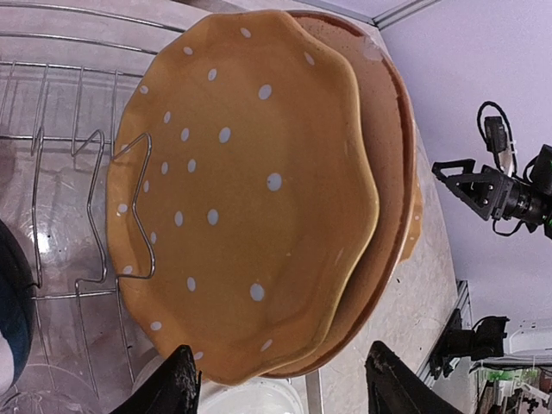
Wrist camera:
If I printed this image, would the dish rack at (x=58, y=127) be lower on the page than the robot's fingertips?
No
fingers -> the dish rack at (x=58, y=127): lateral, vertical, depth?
Left by 17.4 cm; up by 5.9 cm; forward by 14.0 cm
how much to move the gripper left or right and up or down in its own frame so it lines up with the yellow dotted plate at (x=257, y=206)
Left by 0.9 cm; up by 2.9 cm
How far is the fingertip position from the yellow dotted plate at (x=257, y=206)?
6.5 cm
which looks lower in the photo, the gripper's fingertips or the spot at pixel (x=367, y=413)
The spot at pixel (x=367, y=413)
